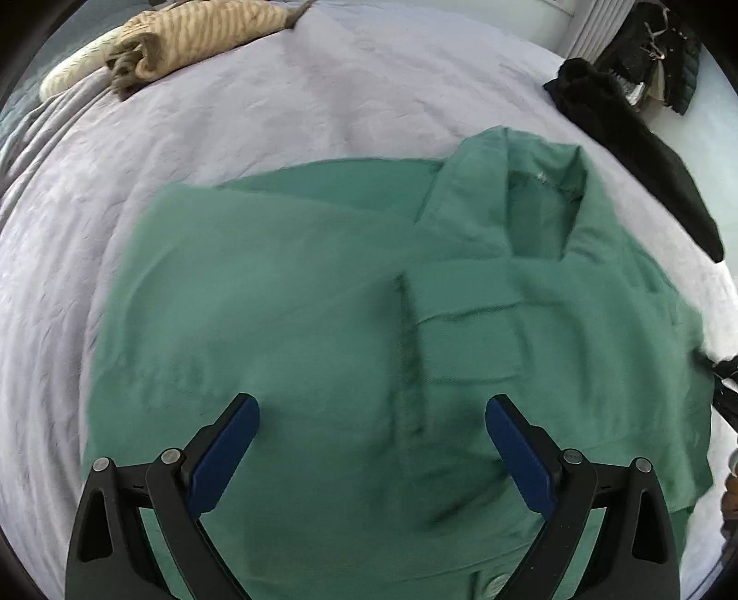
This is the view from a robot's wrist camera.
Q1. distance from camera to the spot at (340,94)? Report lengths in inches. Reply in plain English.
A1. 7.3 inches, roughly.

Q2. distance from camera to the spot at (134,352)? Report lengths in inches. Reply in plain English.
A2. 4.1 inches, roughly.

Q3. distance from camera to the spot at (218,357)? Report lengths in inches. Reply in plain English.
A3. 4.2 inches, roughly.

